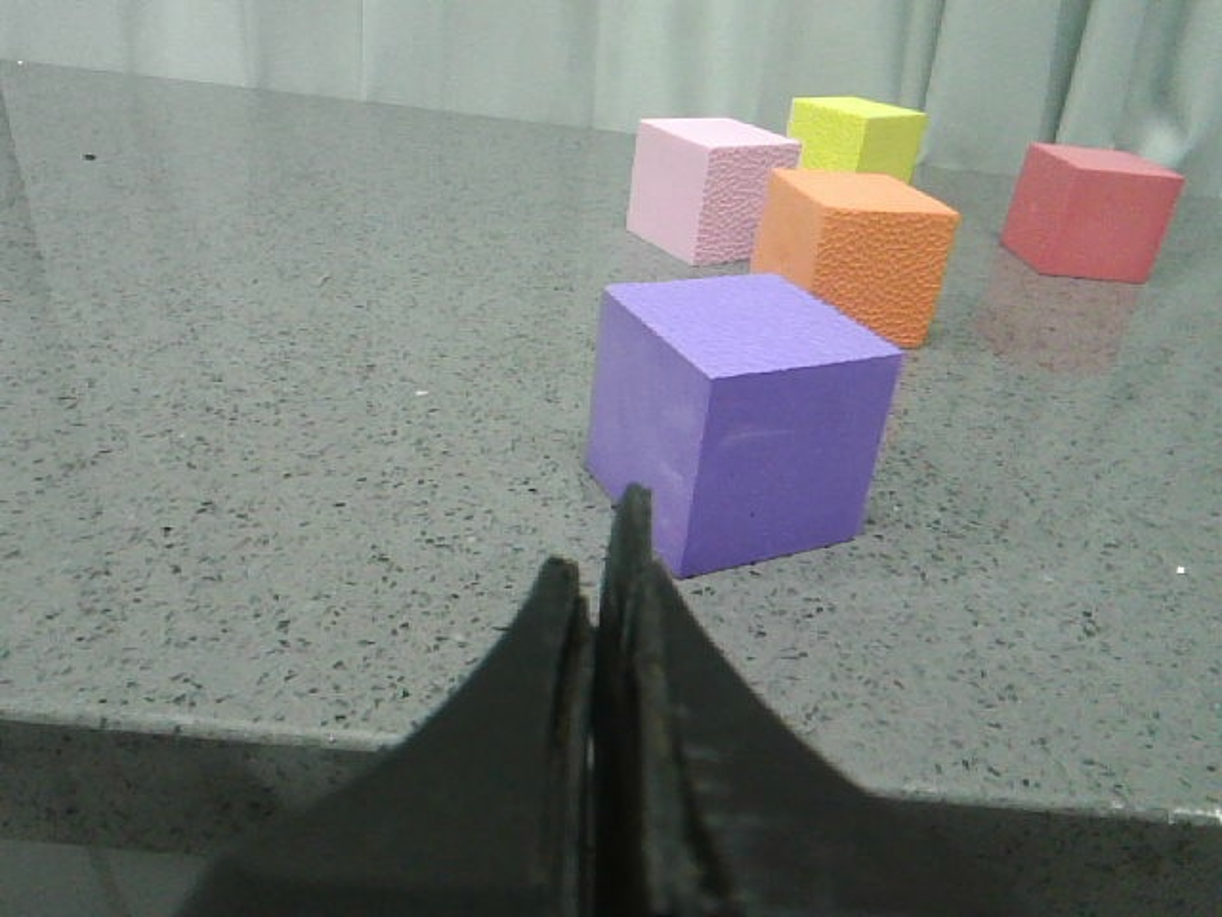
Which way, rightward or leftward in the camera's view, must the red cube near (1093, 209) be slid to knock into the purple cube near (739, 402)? Leftward.
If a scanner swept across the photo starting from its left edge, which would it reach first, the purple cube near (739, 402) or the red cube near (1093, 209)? The purple cube.
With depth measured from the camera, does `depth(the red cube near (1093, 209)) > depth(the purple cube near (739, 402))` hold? Yes.
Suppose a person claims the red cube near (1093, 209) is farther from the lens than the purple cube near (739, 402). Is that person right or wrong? Right.
